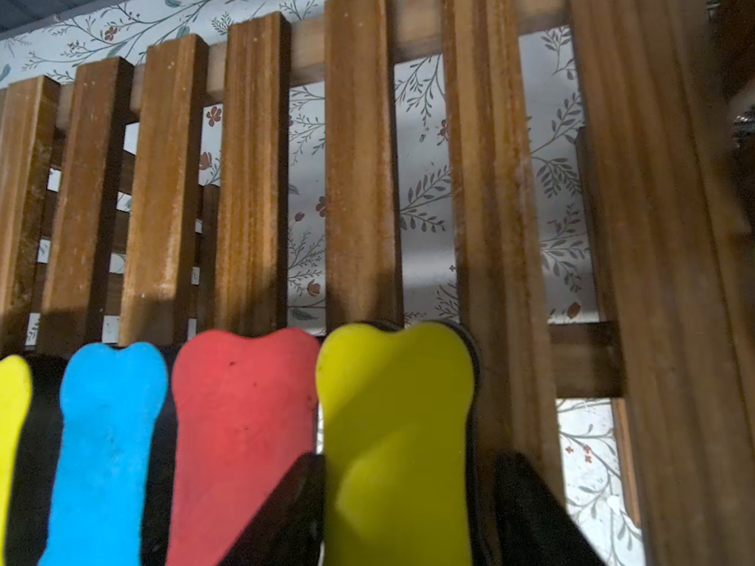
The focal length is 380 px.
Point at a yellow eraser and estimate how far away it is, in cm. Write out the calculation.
Location: (395, 387)
Endpoints: (325, 461), (466, 461)
Apparent size = 466 − 325 = 141 px
True size ≈ 3.3 cm
Distance from the camera = focal length × true size / apparent size = 380 × 3.3 / 141 = 8.9 cm
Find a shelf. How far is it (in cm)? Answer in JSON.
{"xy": [359, 159], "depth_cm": 12.4}
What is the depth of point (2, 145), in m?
0.171
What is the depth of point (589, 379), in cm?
10.5
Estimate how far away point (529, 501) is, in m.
0.076
